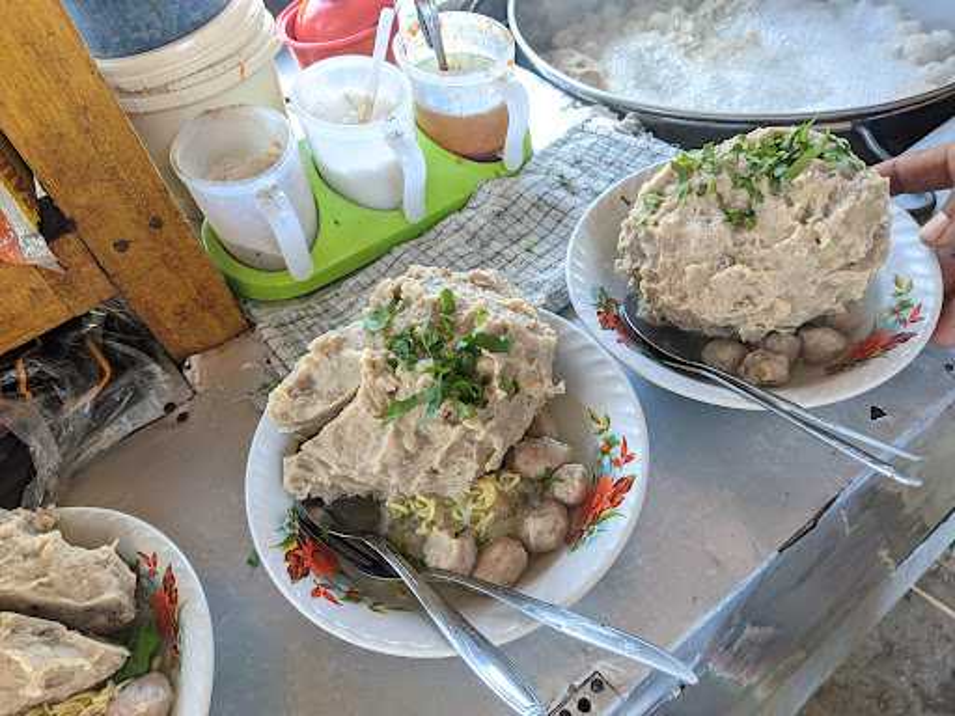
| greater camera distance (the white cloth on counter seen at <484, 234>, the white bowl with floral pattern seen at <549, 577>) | The white cloth on counter |
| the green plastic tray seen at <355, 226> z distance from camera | 816 millimetres |
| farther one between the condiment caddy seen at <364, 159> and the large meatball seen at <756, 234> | The condiment caddy |
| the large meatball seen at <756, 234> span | 153 millimetres |
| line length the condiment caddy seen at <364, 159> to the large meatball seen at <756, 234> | 282 millimetres |
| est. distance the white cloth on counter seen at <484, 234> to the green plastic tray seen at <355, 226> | 89 millimetres |
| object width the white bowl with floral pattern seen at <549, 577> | 199 millimetres |
